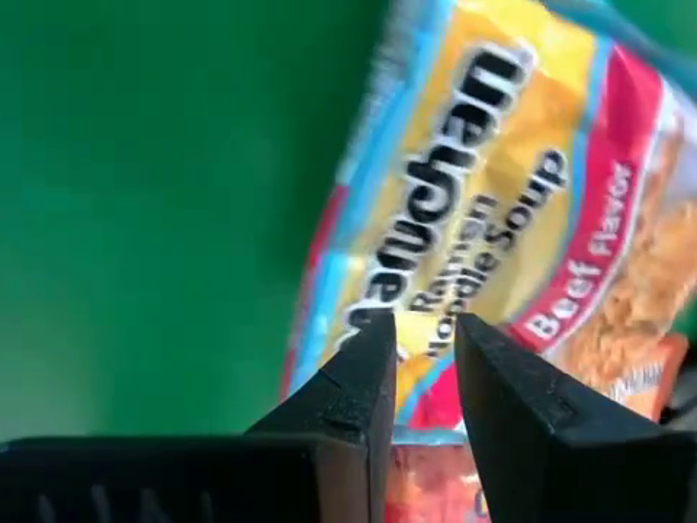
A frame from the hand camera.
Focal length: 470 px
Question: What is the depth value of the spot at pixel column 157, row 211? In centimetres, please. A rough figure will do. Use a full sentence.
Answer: The picture puts the spot at pixel column 157, row 211 at a depth of 13cm.

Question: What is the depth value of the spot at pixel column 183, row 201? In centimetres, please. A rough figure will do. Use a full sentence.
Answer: The picture puts the spot at pixel column 183, row 201 at a depth of 13cm.

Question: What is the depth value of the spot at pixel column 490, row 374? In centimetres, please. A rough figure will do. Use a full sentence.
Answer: The picture puts the spot at pixel column 490, row 374 at a depth of 8cm.

